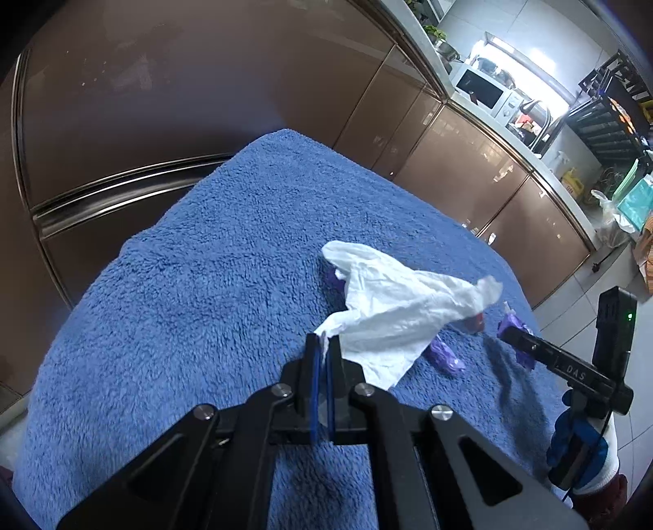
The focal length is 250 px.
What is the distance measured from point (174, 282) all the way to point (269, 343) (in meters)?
0.064

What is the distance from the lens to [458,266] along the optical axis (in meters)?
0.306

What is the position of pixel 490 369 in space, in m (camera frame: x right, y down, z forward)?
(0.163, 0.094, 0.194)

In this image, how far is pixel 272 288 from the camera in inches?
6.03

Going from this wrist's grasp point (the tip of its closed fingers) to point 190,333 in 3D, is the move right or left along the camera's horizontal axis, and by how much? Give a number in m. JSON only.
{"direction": "left", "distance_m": 0.065}

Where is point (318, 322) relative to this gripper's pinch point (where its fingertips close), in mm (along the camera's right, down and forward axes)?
(-3, -4, 23)

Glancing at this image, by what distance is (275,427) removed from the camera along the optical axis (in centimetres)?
6.5

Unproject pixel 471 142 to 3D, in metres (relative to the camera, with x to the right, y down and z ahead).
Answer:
(0.570, -0.509, 0.757)

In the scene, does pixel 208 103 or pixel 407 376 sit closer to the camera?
pixel 407 376

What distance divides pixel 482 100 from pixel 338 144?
1192mm

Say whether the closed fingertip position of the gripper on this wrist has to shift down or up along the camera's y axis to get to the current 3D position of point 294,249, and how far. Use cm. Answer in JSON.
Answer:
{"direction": "up", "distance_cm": 5.3}

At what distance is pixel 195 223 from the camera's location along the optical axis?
0.158m

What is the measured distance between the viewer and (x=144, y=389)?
0.261 ft

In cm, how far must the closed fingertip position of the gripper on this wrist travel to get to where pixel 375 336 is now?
2.9

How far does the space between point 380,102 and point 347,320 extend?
55.9 centimetres

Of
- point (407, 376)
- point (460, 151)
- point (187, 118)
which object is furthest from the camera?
point (460, 151)

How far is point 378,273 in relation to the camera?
0.151 m

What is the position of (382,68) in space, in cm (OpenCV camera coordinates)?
(11.7, -41.3, 37.0)

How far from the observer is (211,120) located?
0.799 ft

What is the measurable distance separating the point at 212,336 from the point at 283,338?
3.8 centimetres

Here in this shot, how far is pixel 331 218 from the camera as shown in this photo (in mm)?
239

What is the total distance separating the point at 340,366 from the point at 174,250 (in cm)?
11.8

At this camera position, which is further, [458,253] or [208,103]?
[458,253]

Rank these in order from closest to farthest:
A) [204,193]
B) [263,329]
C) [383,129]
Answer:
[263,329], [204,193], [383,129]

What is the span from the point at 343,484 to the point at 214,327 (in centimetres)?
10.3

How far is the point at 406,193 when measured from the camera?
0.390 m

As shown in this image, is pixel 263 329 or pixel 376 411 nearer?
pixel 376 411
